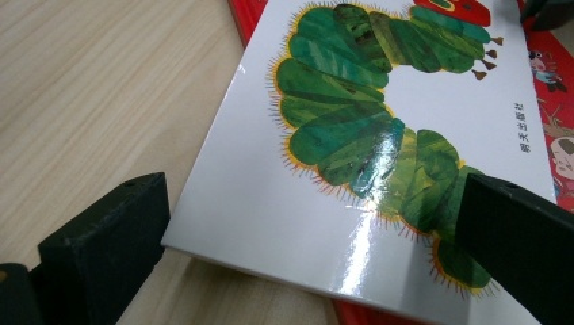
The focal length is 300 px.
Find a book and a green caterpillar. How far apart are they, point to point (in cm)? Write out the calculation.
Book: at (299, 232), depth: about 8.3 cm
Green caterpillar: at (395, 165), depth: about 9.6 cm
Difference across the image: about 3.7 cm
Depth difference = 9.6 - 8.3 = 1.3 cm
Total distance = sqrt(difference across the image^2 + depth difference^2) = sqrt(3.7^2 + 1.3^2) = 3.9 cm
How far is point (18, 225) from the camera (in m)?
0.108
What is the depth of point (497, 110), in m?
0.116
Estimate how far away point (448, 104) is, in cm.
11.3
